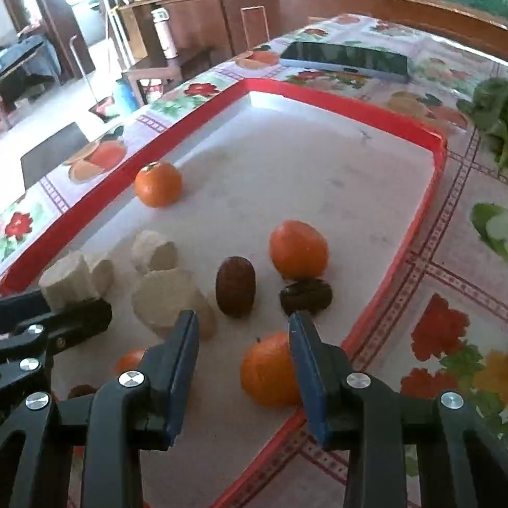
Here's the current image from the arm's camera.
**Does the width of the orange @ column 297, row 250 exceed 3 in?
a. No
b. Yes**
a

**What's the camera's distance to the orange @ column 297, row 250?
a. 6.3 in
b. 9.7 in**
a

